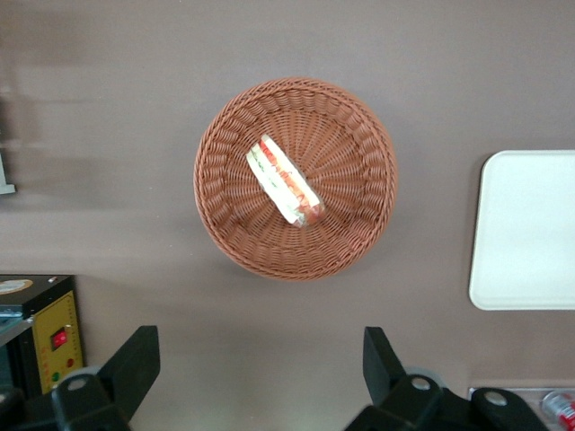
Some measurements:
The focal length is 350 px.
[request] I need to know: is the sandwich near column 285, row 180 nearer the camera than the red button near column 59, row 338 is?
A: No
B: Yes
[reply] B
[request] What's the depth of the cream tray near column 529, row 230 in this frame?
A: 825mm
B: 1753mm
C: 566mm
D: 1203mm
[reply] C
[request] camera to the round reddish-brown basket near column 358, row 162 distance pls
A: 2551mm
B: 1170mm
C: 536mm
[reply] C
